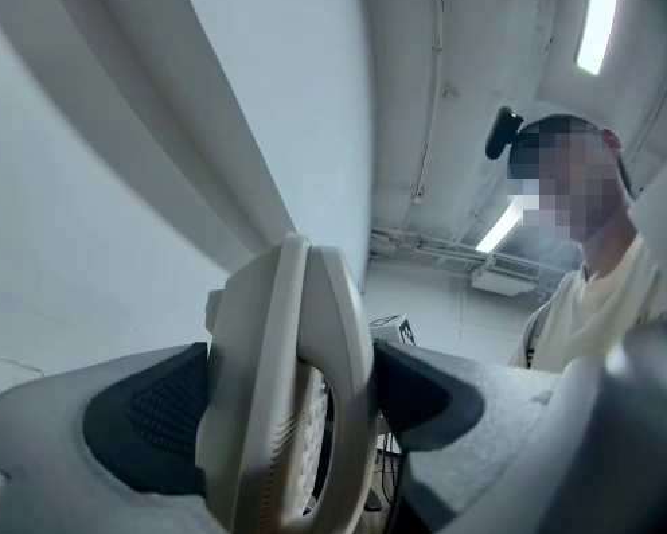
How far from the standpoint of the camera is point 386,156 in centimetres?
206.1

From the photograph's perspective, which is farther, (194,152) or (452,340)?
(452,340)

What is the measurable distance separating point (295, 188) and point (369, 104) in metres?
1.268

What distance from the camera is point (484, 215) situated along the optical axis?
2.467 m

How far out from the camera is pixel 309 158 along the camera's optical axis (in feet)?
1.662

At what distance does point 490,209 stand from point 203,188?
312.6 centimetres

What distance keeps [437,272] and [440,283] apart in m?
0.229

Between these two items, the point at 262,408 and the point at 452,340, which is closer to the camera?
the point at 262,408

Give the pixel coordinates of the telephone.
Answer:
(283, 417)

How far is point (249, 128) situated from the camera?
0.264 metres

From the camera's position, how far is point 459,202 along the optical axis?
2412mm

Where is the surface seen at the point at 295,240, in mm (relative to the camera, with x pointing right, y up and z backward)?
(-15, 11, -80)

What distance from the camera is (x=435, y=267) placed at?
13.120 feet

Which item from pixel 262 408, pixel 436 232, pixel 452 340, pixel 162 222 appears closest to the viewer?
pixel 262 408

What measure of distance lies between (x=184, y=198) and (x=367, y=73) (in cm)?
144.9

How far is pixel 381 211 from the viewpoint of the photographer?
2884 mm

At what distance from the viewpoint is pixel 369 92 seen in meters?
1.152

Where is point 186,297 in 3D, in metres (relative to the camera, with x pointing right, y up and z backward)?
(-0.348, -0.082, -0.409)
